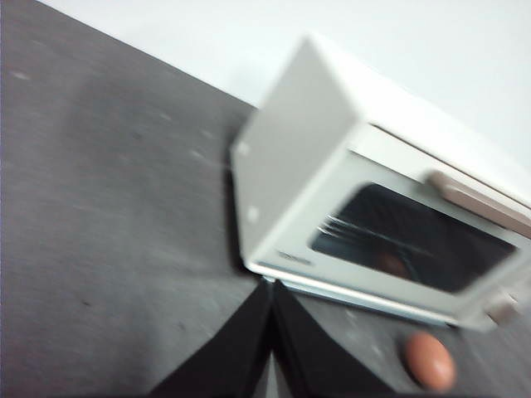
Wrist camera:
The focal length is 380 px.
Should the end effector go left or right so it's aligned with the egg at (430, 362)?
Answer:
With the gripper as reference, the egg at (430, 362) sits to the right.
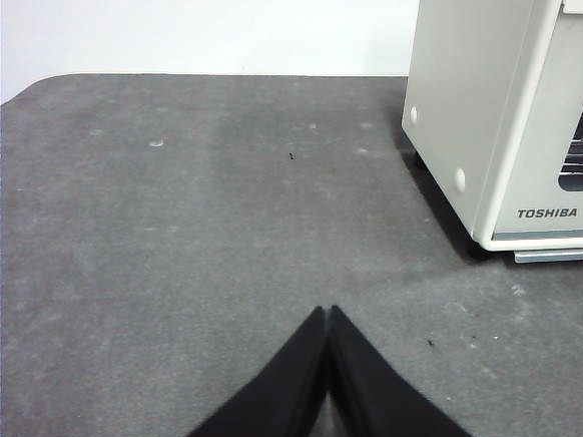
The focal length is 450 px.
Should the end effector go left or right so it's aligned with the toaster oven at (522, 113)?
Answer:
With the gripper as reference, the toaster oven at (522, 113) sits to the right.
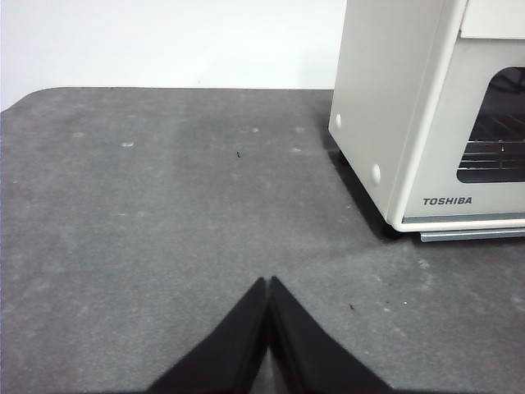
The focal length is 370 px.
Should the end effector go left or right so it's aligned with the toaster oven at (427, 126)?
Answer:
With the gripper as reference, the toaster oven at (427, 126) sits to the right.
